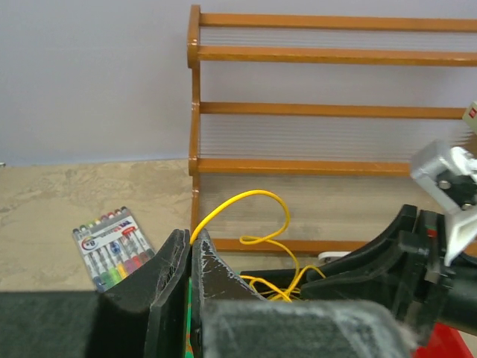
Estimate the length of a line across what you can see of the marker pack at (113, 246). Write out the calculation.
Real span ≈ 9.5 cm
Edge pixels: (85, 262), (140, 231)
Span in the image = sqrt((140 - 85)^2 + (262 - 231)^2) = 63 px
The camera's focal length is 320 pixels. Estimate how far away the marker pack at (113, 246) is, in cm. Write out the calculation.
Depth = focal length * real span / span in the image = 320 * 9.5 / 63 = 48.3 cm
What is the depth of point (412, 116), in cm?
50.3
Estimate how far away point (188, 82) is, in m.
0.531
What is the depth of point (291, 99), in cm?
54.4
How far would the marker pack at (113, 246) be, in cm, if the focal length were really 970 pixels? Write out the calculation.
Depth = focal length * real span / span in the image = 970 * 9.5 / 63 = 146.3 cm
